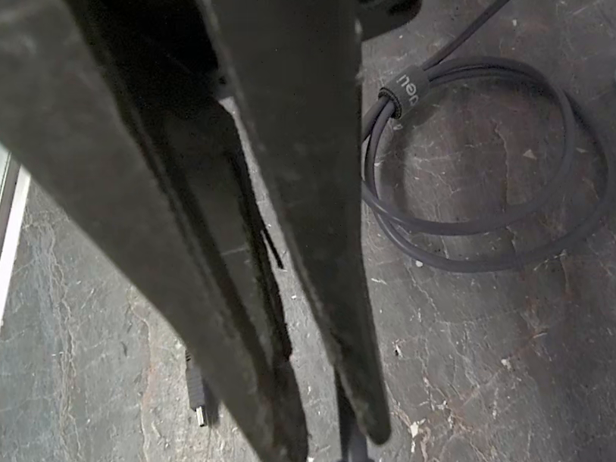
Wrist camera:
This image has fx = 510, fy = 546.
In this picture, how far from the camera is the spot at pixel 414,304?
9 inches

How much distance separates the camera from the spot at pixel 13,434?
10 inches

Now find how far the spot at pixel 192,377 is from the spot at pixel 379,204.
5 inches

Straight-line distance, the spot at pixel 13,434 to the spot at pixel 350,329?
10 inches

